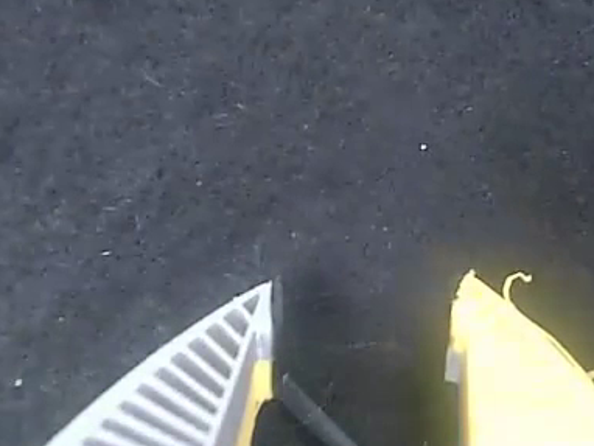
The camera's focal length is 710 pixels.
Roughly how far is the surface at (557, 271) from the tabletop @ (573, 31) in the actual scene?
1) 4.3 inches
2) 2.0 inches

2)

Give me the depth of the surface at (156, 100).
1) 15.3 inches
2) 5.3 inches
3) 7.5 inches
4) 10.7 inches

2)

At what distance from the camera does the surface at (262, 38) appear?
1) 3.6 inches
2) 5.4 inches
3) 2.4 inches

2)

